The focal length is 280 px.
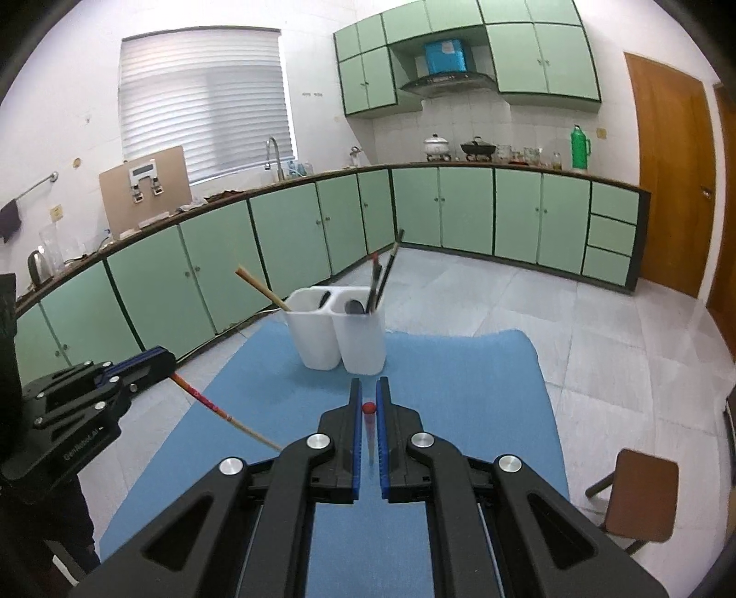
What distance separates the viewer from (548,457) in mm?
261

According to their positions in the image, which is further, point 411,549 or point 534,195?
point 534,195

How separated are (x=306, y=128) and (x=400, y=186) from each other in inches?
40.26

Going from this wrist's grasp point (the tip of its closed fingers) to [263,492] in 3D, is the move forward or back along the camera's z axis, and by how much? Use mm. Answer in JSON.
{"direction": "back", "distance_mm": 66}

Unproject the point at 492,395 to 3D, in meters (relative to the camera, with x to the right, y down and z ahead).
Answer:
(0.181, 0.119, 0.369)

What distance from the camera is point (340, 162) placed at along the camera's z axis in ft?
8.206

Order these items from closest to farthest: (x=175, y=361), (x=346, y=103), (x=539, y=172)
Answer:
(x=175, y=361) → (x=539, y=172) → (x=346, y=103)

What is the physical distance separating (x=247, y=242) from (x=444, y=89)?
206.0cm

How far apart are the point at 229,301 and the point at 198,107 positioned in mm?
1483

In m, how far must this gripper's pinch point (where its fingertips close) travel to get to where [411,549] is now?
0.215

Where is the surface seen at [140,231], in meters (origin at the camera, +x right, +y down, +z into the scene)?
(-1.107, -0.398, 1.004)

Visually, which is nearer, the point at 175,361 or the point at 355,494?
the point at 355,494

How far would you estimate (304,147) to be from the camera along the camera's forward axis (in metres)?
2.156

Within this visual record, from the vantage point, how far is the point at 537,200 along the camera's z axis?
1617 millimetres

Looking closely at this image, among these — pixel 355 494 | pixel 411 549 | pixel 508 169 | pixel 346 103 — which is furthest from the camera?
pixel 346 103

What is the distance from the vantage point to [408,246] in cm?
259.0

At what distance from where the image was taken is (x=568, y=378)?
95.7 centimetres

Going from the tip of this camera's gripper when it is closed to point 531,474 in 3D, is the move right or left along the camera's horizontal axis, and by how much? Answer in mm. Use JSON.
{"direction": "right", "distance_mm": 43}

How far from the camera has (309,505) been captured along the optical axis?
0.062 metres

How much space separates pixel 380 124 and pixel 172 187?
7.669 feet

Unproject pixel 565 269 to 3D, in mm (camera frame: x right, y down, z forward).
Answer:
(1454, -323, 1696)

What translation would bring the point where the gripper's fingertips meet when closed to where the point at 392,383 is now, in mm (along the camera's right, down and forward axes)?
(36, 71, 293)

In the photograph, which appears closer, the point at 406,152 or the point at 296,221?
the point at 296,221

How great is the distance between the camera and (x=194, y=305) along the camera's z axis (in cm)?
133.7

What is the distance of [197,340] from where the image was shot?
1396 mm

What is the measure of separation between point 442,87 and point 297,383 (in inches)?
99.38

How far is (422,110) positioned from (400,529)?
121.18 inches
